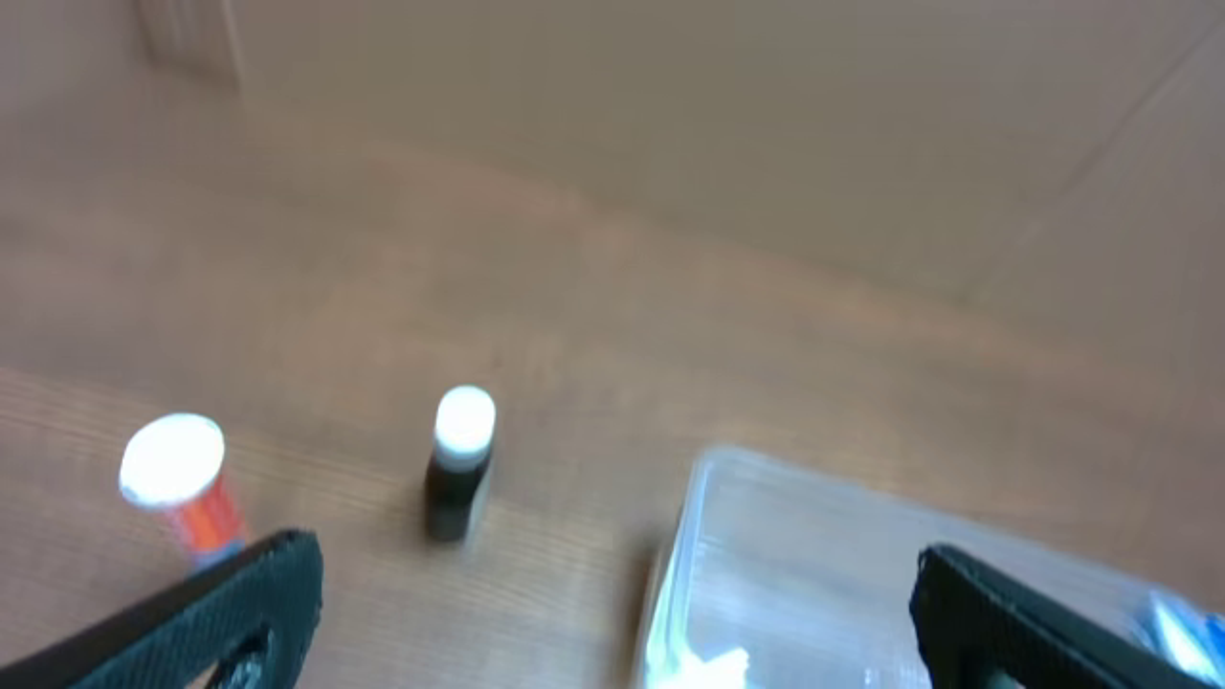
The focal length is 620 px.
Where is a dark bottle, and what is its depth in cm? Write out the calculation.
Position in the image: (456, 475)
Edges: (432, 460), (489, 467)
Size in the image = √((489 − 432)² + (467 − 460)²) = 57 px
Real size ≈ 3.1 cm
Distance from the camera = focal length × real size / size in the image = 620 × 3.1 / 57 = 33.7 cm
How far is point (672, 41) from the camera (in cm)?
53.7
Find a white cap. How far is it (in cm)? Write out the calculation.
Position in the image: (177, 448)
Edges: (171, 414), (171, 506)
Size in the image = 506 − 414 = 92 px
Real size ≈ 3.8 cm
Distance from the camera = focal length × real size / size in the image = 620 × 3.8 / 92 = 25.6 cm
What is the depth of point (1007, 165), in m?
0.570
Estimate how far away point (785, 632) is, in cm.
40.0
